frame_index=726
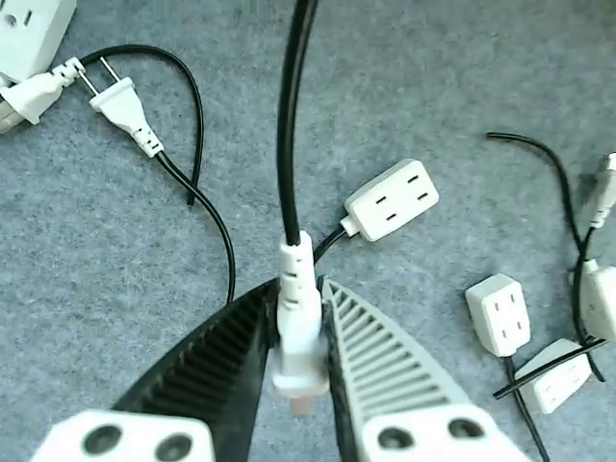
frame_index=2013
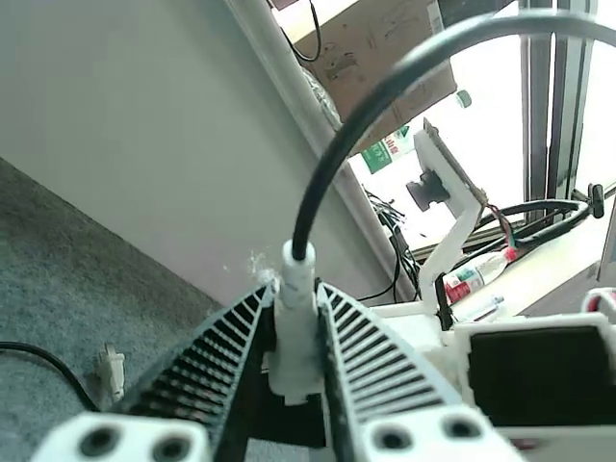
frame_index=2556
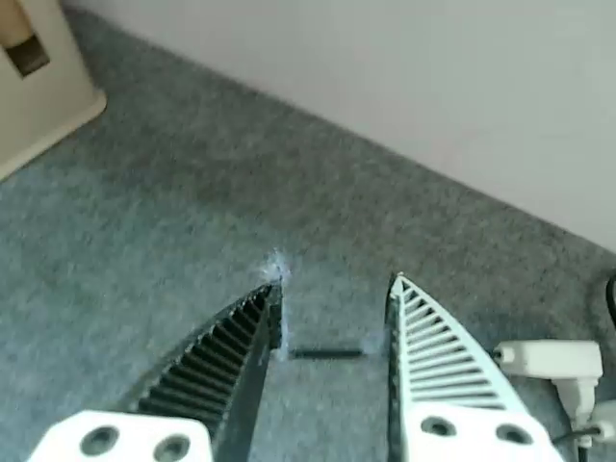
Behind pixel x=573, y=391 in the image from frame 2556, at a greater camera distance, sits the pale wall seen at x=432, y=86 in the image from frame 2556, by 5.1 cm.
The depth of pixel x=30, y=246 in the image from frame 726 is 23.5 cm.
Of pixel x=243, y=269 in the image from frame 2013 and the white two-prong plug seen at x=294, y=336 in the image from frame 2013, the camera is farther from pixel x=243, y=269 in the image from frame 2013.
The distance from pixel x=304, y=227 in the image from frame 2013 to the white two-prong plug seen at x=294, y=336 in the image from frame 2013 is 3.2 cm.
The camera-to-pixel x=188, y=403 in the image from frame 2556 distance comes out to 8.4 cm.
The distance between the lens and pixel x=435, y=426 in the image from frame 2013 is 7.3 cm.
